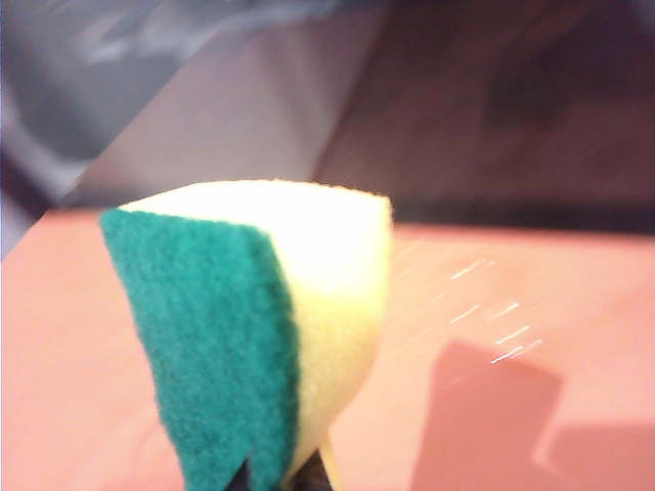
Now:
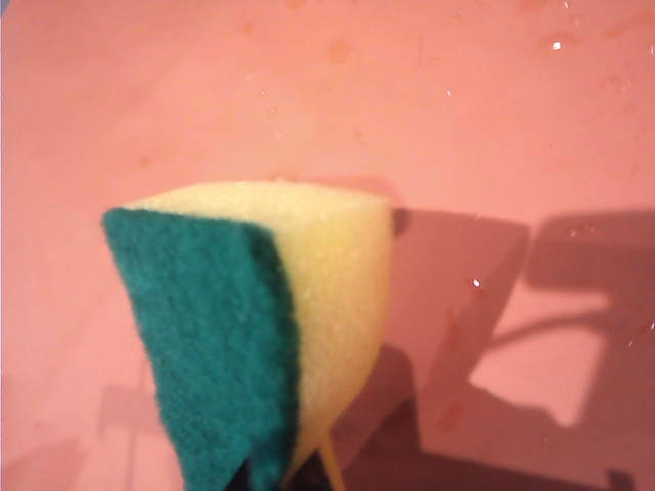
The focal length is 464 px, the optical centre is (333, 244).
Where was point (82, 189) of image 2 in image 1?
[74, 375]
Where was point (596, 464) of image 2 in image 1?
out of view
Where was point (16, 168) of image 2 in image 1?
[20, 353]
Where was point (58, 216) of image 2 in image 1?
[53, 392]
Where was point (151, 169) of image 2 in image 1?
[129, 365]
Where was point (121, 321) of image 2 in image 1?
[95, 469]
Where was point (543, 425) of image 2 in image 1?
out of view
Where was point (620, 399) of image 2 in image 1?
out of view
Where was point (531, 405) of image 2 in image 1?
out of view
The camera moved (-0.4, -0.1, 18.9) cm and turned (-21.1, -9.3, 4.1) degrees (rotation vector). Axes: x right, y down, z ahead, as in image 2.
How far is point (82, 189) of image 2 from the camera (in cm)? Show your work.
Match in image 1: (74, 375)
Lens distortion: small
Without the rotation = (74, 375) rotated by (21.1, 9.3, -4.1) degrees = (176, 211)
Parallax in x = 176 - 82 = 94 px
Pixels from centre = 176 - 333 = -157 px
Depth = (focal length · move right - pixels from centre · move ahead) / parallax = (464 · (-0.4) - (-157) · 18.9) / 94 = (-185.6 - (-2967.3)) / 94 = 2781.7 / 94 = 29.6 cm
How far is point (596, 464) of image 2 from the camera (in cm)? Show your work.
Match in image 1: out of view, so can't triangulate
Depth by eye ≈ 13.4 cm
